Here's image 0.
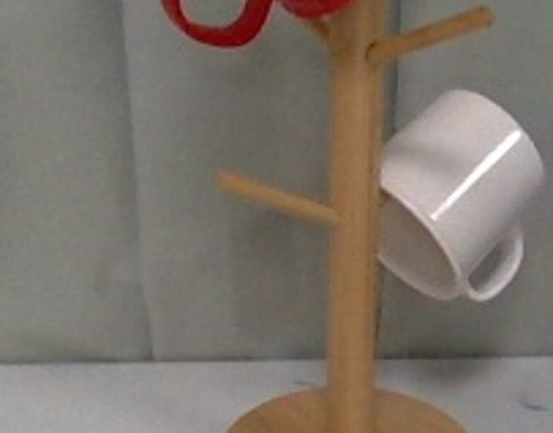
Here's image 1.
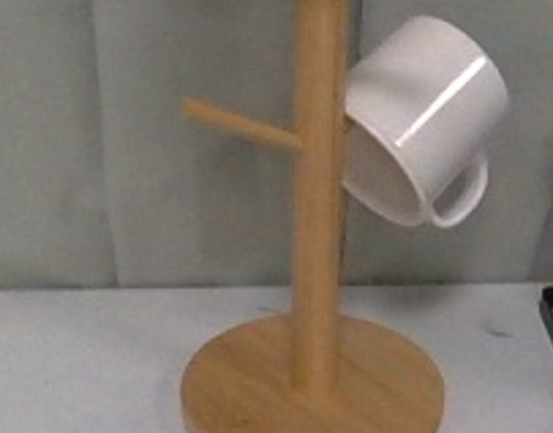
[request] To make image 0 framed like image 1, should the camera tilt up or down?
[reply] down
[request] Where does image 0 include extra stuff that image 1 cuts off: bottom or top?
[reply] top
